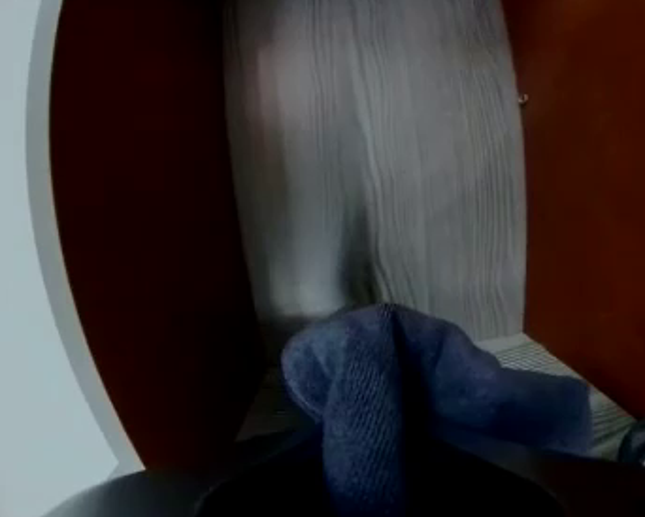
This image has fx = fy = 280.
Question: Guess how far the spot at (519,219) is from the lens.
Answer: 0.163 m

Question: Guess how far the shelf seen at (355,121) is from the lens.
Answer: 0.172 m

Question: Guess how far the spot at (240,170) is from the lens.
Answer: 0.189 m

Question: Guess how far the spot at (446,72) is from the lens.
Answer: 0.158 m

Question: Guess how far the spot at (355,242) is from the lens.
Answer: 0.184 m

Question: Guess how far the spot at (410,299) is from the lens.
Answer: 0.183 m

